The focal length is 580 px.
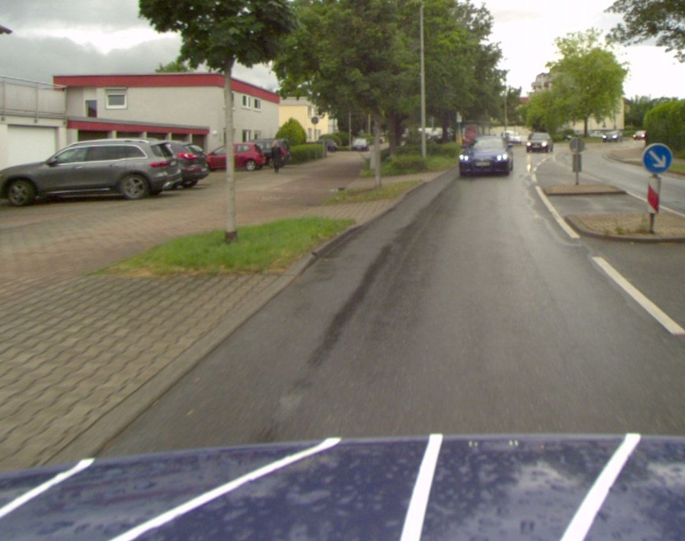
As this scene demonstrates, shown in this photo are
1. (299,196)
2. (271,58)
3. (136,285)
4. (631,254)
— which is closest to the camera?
(136,285)

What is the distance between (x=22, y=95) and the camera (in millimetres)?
19390

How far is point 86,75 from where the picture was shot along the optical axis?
3753 centimetres

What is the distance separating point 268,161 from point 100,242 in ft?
71.8

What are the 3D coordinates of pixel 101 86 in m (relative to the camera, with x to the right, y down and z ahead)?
(-14.71, -11.61, 37.64)

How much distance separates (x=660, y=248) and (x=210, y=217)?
9378 mm

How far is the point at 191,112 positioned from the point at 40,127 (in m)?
17.7

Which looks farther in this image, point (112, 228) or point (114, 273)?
point (112, 228)

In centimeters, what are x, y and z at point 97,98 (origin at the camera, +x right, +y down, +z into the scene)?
(-1573, -1144, 3983)

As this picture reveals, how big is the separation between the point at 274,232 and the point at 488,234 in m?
3.77

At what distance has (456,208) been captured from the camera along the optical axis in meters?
14.1

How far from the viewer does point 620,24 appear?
55.3 ft

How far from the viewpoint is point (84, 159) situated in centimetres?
1670

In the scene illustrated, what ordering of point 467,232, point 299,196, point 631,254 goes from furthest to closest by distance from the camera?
point 299,196 > point 467,232 > point 631,254

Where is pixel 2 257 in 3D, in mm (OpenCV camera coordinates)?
(-4768, -311, 9461)

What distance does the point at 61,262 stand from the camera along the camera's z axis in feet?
28.9

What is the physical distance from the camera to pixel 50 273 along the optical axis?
26.7 feet

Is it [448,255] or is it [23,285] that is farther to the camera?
[448,255]

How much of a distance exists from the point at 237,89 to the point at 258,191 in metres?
22.8

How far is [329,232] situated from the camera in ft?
31.0

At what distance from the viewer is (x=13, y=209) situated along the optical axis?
16800mm

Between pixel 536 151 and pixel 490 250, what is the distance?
37.1 meters

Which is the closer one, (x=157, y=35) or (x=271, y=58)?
(x=157, y=35)
